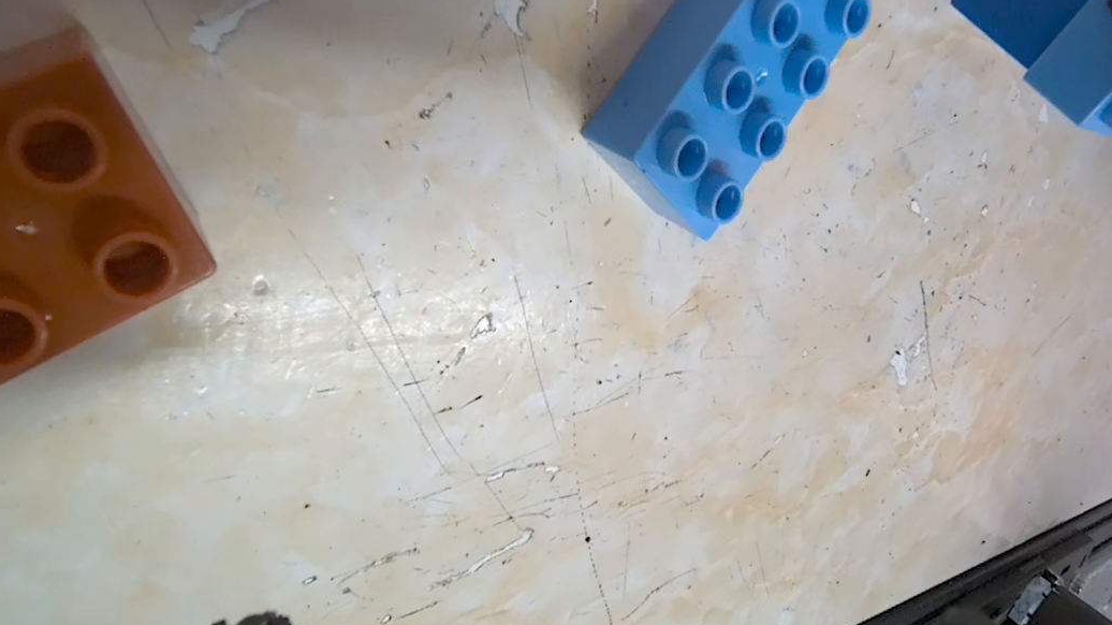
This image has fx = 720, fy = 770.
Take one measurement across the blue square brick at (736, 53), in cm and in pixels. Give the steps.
True span ≈ 3.6 cm
Edge pixels: (672, 8), (805, 102)
Apparent span = √((805 - 672)² + (102 - 8)²) = 163 px
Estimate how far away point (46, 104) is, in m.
0.082
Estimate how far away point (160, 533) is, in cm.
13.1
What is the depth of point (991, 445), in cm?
36.8
